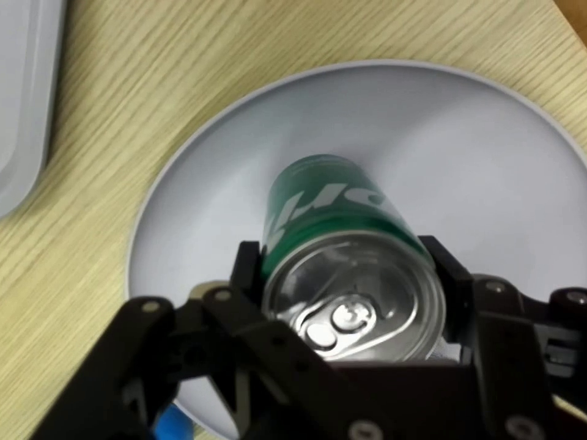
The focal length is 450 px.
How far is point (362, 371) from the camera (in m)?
0.09
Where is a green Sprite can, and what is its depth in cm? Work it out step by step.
Location: (351, 288)
Edge pixels: (264, 257), (430, 257)
Span in pixels = 430 − 264 = 166 px
Physical span ≈ 5.0 cm
Depth = focal length × physical span / span in pixels = 450 × 5.0 / 166 = 13.6 cm
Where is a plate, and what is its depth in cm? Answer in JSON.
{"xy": [479, 168], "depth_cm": 23.0}
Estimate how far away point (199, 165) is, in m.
0.23
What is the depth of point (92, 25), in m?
0.21
